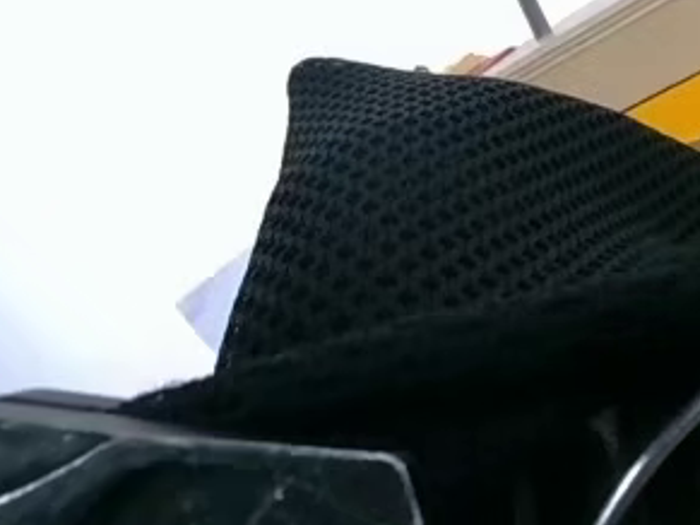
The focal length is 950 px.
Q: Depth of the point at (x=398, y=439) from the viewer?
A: Roughly 6.6cm.
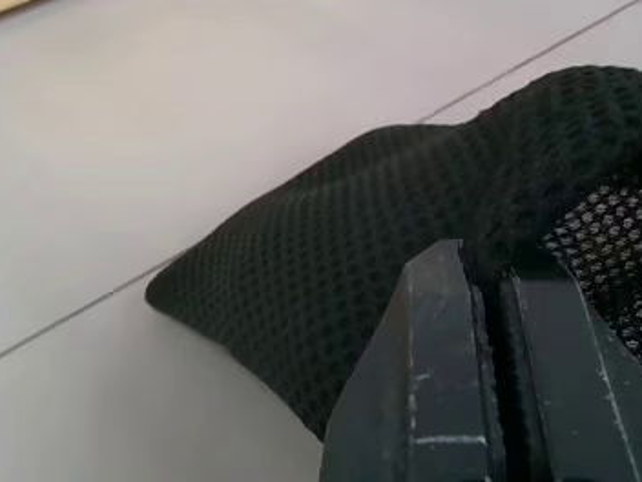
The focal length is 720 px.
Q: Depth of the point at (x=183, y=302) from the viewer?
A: Roughly 18.4cm.
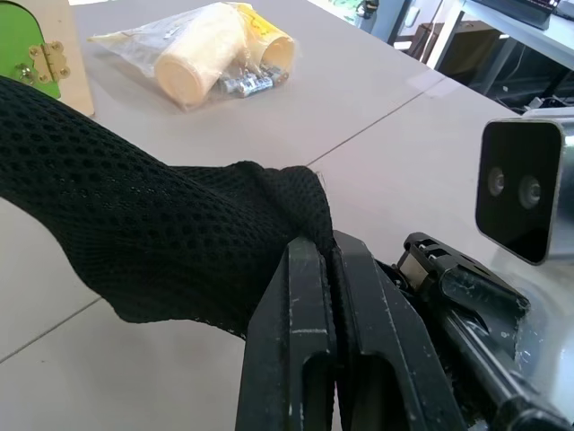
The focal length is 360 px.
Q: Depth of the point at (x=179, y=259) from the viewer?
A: Roughly 9.2cm.
